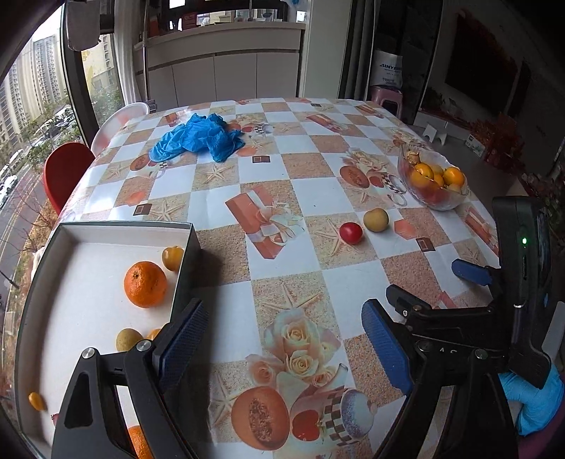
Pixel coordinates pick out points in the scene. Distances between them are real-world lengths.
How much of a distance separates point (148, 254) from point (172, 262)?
4.4 cm

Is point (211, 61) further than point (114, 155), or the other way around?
point (211, 61)

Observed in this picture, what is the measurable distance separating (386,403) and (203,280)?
189 millimetres

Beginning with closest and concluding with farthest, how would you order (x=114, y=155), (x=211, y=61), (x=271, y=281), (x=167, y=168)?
(x=271, y=281), (x=167, y=168), (x=114, y=155), (x=211, y=61)

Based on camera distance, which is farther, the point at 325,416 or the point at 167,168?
the point at 167,168

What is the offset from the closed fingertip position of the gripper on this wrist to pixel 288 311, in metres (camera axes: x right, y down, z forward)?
(0.003, 0.022, 0.040)

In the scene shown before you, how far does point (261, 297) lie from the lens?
17.6 cm

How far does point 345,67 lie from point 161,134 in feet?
4.553

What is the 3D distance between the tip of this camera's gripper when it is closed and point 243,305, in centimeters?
5.5

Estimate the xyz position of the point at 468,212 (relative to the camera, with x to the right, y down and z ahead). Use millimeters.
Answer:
(308, -49, 267)

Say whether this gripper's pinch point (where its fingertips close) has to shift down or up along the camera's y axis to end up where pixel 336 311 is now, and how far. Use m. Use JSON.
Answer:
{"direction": "down", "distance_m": 0.024}

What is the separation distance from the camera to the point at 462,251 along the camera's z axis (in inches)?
8.63

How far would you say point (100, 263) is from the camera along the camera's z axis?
0.578 feet

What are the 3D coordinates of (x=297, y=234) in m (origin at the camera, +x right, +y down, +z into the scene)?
(0.012, -0.007, 0.219)

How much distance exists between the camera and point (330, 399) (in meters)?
0.128

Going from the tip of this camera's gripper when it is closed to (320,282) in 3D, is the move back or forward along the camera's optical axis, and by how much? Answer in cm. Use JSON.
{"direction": "forward", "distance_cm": 5.7}

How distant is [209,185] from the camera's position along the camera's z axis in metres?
0.259

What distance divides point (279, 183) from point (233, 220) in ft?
0.265

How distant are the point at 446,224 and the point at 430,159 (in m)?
0.120

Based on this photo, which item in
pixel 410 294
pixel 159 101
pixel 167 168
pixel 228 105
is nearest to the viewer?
pixel 410 294

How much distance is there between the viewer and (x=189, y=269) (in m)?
0.169

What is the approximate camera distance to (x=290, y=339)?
0.157m

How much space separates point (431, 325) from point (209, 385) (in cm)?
16.6

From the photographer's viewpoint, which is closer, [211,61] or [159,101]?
[211,61]

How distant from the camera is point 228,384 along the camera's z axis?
131 millimetres

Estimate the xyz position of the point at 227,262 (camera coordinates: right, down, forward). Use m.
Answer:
(-0.052, 0.019, 0.194)

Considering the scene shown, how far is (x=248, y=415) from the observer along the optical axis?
118 mm
